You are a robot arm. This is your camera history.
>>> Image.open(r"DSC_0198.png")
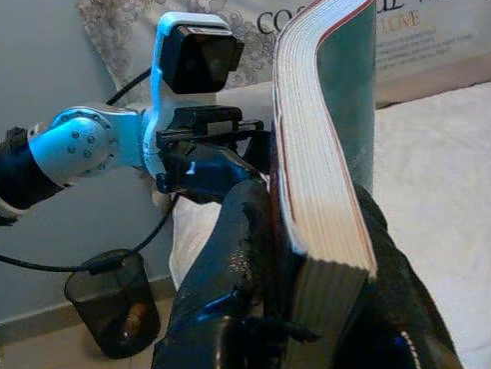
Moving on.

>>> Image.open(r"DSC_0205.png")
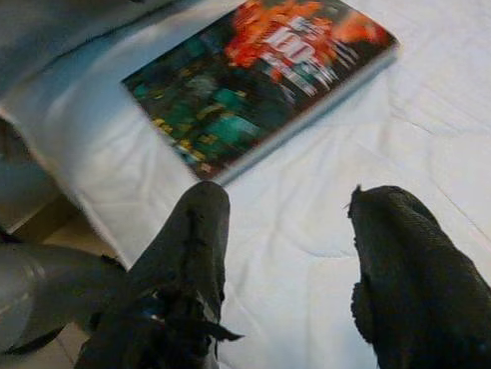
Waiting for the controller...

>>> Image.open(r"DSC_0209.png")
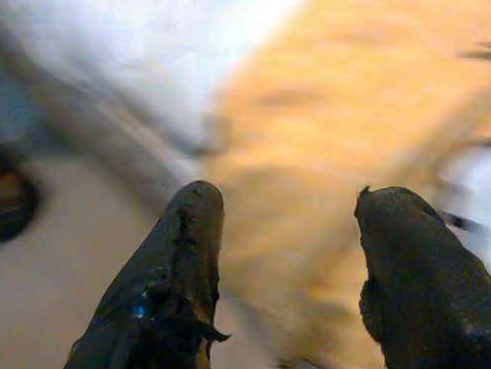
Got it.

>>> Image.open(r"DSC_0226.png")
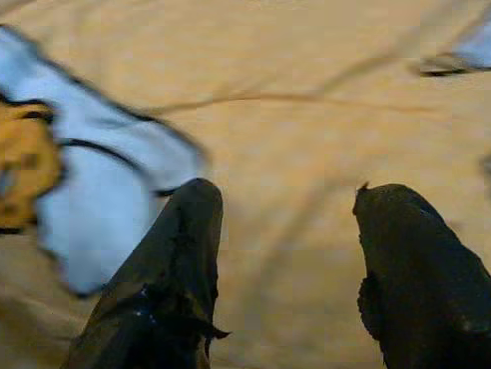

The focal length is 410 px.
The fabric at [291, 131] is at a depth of 0.25 m.
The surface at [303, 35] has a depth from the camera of 0.31 m.
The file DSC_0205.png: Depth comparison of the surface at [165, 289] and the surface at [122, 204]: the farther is the surface at [122, 204].
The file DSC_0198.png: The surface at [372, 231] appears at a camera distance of 0.07 m.
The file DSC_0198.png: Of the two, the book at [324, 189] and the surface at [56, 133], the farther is the surface at [56, 133].
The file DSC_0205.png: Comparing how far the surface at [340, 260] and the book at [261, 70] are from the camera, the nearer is the surface at [340, 260].
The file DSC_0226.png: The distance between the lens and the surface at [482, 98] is 0.26 m.
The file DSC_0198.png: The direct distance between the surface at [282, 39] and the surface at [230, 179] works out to 0.10 m.
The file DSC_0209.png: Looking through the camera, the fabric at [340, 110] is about 0.28 m away.
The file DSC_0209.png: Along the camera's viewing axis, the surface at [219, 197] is 0.10 m out.
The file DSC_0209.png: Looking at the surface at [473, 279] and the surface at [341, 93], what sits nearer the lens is the surface at [473, 279].
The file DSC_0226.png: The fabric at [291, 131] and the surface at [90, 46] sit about 0.17 m from each other.
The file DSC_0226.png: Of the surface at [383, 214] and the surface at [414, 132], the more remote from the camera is the surface at [414, 132].
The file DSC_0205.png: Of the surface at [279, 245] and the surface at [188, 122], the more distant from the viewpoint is the surface at [188, 122].
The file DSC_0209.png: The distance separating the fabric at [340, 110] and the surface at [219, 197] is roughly 0.20 m.
